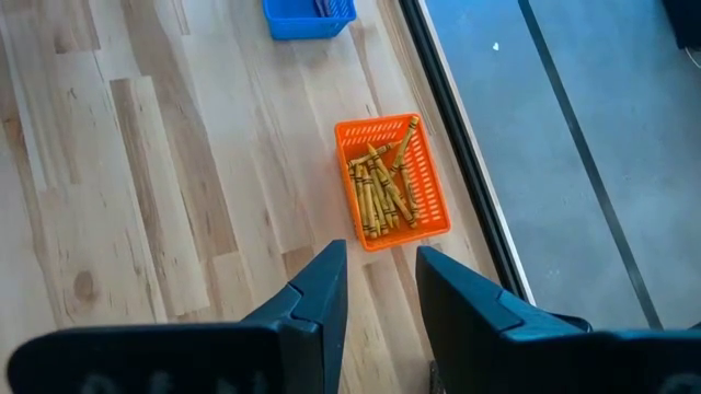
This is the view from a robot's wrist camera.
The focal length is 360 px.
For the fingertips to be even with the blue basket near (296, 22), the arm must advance thirty-nine centimetres.
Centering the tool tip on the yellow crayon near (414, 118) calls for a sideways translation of six centimetres to the right.
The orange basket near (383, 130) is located thirty-five centimetres from the end effector's fingertips.
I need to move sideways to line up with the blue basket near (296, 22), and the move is nine centimetres to the left.
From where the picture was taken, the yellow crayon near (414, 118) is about forty-four centimetres away.
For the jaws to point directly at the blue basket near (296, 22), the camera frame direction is up.
